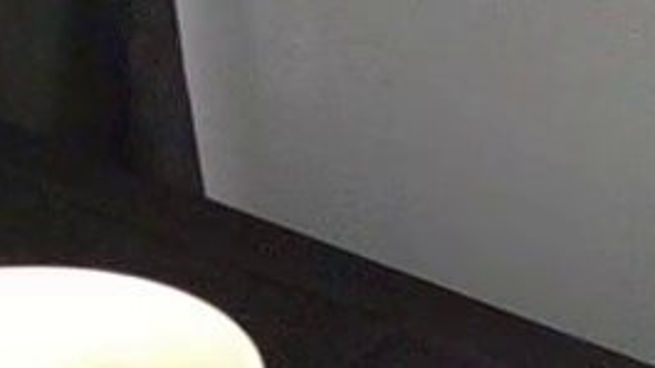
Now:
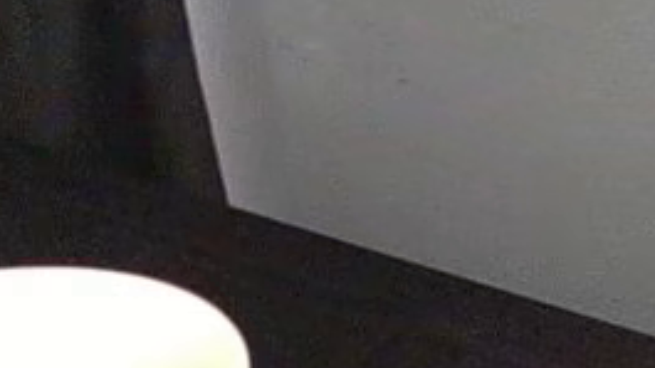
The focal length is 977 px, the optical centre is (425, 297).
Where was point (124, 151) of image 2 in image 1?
[105, 136]
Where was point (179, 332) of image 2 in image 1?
[191, 340]
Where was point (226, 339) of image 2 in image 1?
[242, 352]
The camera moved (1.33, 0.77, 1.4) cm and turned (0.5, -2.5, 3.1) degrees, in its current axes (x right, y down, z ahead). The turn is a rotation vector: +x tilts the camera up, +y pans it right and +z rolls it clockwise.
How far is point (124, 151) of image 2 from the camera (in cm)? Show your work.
Same point in image 1: (105, 136)
Lens distortion: small
Corrected for the turn = (105, 136) rotated by (-0.5, 2.5, -3.1) degrees = (144, 163)
Shift in x = 144 − 124 = 20 px
Pixels from centre = 144 − 425 = -281 px
Depth = (focal length × move right − pixels from centre × move ahead) ÷ shift = (977 × 1.33 − (-281) × 1.4) ÷ 20 = (1299.41 − (-393.4)) ÷ 20 = 1692.81 ÷ 20 = 84.6 cm
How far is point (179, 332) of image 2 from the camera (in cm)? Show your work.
Same point in image 1: (191, 340)
Lens distortion: small
Corrected for the turn = (191, 340) rotated by (-0.5, 2.5, -3.1) degrees = (238, 359)
Shift in x = 238 − 179 = 59 px
Pixels from centre = 238 − 425 = -187 px
Depth = (focal length × move right − pixels from centre × move ahead) ÷ shift = (977 × 1.33 − (-187) × 1.4) ÷ 59 = (1299.41 − (-261.8)) ÷ 59 = 1561.21 ÷ 59 = 26.5 cm
